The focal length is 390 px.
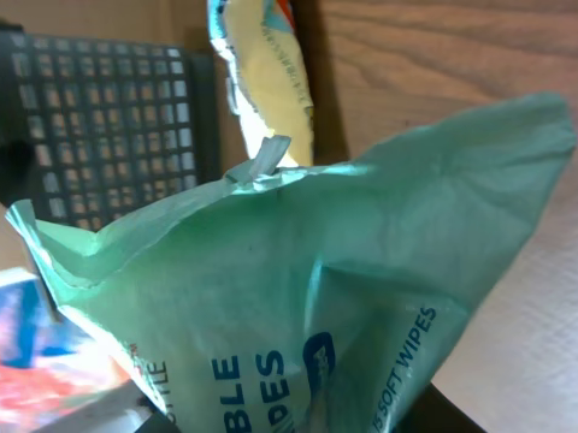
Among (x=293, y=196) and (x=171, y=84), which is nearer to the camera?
(x=293, y=196)

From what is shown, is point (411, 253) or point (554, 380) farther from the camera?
point (554, 380)

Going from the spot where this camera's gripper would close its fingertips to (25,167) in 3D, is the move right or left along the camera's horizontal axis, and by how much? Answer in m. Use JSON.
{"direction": "left", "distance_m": 0.258}

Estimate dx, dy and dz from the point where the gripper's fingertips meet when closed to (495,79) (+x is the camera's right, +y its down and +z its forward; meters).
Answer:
(0.089, -0.093, 0.071)

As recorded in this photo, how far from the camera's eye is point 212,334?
0.063m

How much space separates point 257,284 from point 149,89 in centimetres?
52.5

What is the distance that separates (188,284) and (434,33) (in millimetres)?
184

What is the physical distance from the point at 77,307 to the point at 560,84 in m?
0.169

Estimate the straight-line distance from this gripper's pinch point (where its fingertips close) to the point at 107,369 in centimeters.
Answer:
122.3

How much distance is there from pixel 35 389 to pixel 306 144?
1154 millimetres

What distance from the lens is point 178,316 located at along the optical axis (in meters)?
0.064

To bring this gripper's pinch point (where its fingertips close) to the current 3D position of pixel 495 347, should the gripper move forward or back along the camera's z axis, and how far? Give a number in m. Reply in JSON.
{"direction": "forward", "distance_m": 0.097}

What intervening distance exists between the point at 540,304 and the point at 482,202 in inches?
5.04

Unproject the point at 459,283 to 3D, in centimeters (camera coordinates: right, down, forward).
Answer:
(2.9, 1.1, 6.6)

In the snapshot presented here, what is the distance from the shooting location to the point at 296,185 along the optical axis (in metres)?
0.070

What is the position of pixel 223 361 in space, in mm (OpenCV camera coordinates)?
(-11, 24, 63)

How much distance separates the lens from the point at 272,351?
6.3cm

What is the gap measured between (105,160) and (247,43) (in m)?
0.331

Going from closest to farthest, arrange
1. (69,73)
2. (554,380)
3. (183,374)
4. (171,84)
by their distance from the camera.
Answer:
1. (183,374)
2. (554,380)
3. (69,73)
4. (171,84)

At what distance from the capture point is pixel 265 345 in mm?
63

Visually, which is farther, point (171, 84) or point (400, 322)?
point (171, 84)

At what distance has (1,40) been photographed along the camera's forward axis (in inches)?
17.35

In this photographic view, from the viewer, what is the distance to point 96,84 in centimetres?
49.0

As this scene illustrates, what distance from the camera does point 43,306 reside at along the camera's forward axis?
3.174ft

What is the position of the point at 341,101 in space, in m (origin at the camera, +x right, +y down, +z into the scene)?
(0.037, -0.081, 0.275)

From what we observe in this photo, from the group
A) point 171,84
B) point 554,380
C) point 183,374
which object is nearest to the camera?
point 183,374

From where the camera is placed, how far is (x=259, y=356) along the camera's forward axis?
2.48 inches
